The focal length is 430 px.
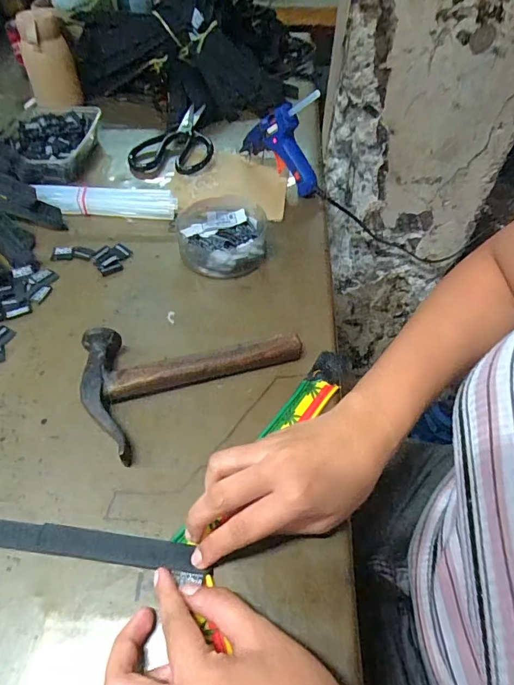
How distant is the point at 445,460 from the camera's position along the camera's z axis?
0.453 metres

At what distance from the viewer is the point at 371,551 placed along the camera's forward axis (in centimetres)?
40.5

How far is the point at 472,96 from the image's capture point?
460 mm

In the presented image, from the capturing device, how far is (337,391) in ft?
1.184

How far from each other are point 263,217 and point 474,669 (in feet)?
1.435

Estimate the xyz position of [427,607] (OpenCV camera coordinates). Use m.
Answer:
(0.115, 0.179, 0.288)

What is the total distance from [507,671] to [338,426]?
0.148 m

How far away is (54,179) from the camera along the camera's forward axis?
0.584 m

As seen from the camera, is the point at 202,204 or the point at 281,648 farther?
the point at 202,204

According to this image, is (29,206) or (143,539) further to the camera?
(29,206)

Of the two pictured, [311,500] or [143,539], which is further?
[143,539]

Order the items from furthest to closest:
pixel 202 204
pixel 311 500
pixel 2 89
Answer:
pixel 2 89 > pixel 202 204 > pixel 311 500

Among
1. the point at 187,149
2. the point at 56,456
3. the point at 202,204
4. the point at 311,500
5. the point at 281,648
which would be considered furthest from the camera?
the point at 187,149

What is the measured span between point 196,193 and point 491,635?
0.537m

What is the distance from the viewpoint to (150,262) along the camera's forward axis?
0.475 meters

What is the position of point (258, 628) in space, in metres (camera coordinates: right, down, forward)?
(0.001, 0.151, 0.225)

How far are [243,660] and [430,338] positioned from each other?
24.6cm

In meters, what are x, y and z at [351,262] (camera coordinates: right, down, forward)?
(0.144, -0.122, 0.650)

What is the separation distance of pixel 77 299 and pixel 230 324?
0.164m

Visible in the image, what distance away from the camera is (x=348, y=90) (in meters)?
0.489

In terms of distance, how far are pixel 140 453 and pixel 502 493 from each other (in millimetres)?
242

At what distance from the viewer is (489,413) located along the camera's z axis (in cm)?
21.6

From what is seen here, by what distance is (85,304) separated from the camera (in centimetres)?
43.0
